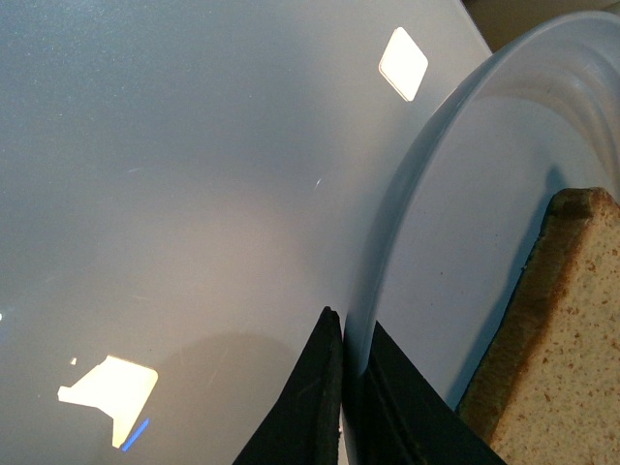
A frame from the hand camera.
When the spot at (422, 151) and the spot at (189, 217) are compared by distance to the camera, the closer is the spot at (422, 151).
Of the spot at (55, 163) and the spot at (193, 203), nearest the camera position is the spot at (55, 163).
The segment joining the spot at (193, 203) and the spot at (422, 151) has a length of 0.277 meters.
